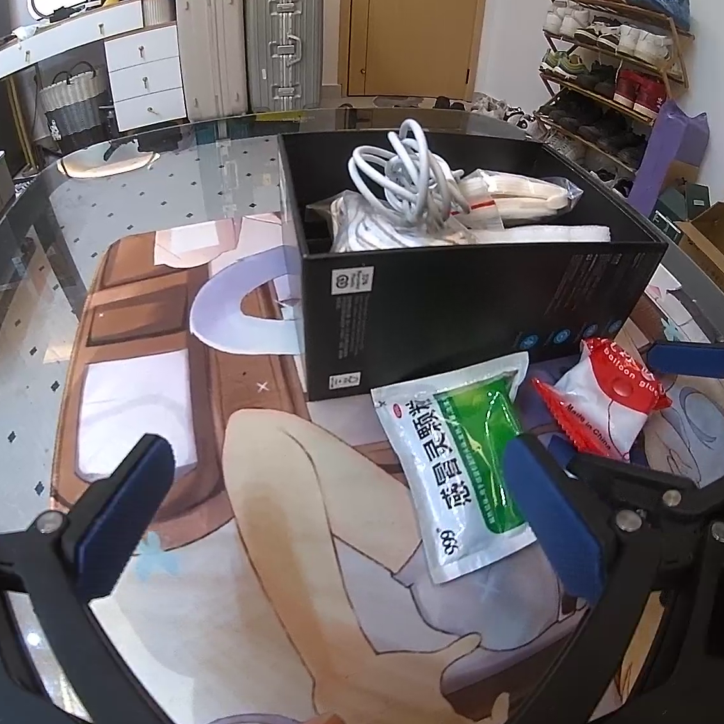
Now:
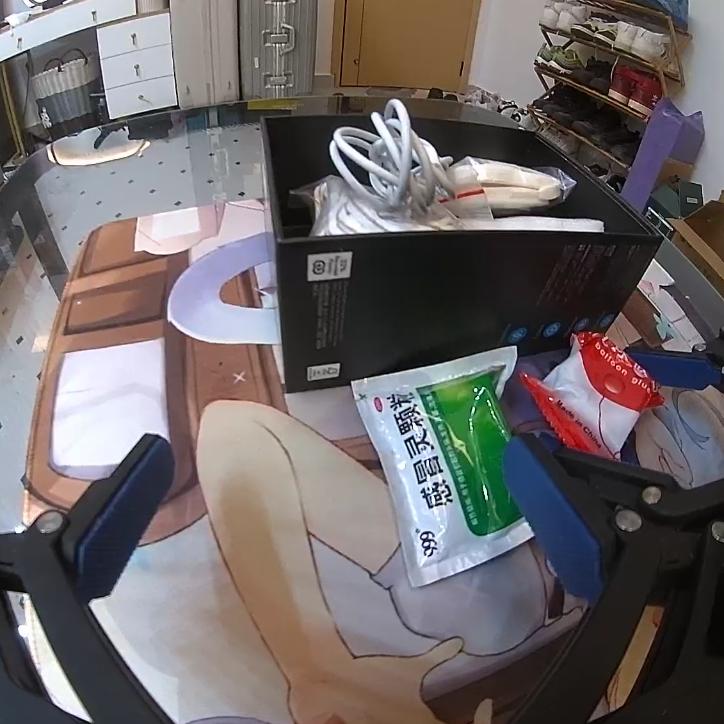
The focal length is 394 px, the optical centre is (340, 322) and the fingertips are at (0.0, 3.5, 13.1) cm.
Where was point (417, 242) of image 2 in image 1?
[434, 256]
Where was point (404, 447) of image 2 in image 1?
[423, 451]
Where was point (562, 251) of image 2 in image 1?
[570, 260]
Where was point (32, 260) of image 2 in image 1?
[45, 272]
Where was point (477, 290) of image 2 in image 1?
[490, 300]
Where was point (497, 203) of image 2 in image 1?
[507, 214]
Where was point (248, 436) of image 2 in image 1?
[273, 443]
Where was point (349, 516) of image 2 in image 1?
[371, 518]
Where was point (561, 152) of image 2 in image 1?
[567, 161]
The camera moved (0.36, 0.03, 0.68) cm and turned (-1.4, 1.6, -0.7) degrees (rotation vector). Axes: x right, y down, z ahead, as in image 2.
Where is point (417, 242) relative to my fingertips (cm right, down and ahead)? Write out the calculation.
Same point in image 1: (434, 256)
Lens distortion: small
With the camera's turn undone = (434, 256) rotated by (1.4, -1.6, 0.7) degrees = (424, 248)
Shift in x = 424 − 417 = 7 px, too small to triangulate
Estimated depth ≈ 11.4 cm
Right of the camera = (x − centre x) × depth / focal length = (417 − 340) × 11.4 / 394 = 2.2 cm
Down from the camera = (y − centre y) × depth / focal length = (242 − 322) × 11.4 / 394 = -2.3 cm
From the fingertips = (right, down, depth) − fingertips = (2.2, -2.3, 11.4) − (0.0, 3.5, 13.1) = (2.2, -5.8, -1.7) cm
Between the fingers? no
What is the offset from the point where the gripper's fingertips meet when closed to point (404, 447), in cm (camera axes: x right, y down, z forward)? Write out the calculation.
Same point in image 1: (423, 451)
Lens distortion: small
With the camera's turn undone = (423, 451) rotated by (1.4, -1.6, 0.7) degrees = (409, 441)
Shift in y = 441 − 447 = -6 px, too small to triangulate
Estimated depth ≈ 13.9 cm
Right of the camera ≈ 2.4 cm
Down from the camera ≈ 4.6 cm
From the fingertips = (right, down, depth) − fingertips = (2.4, 4.6, 13.9) − (0.0, 3.5, 13.1) = (2.4, 1.1, 0.8) cm
Between the fingers? maybe
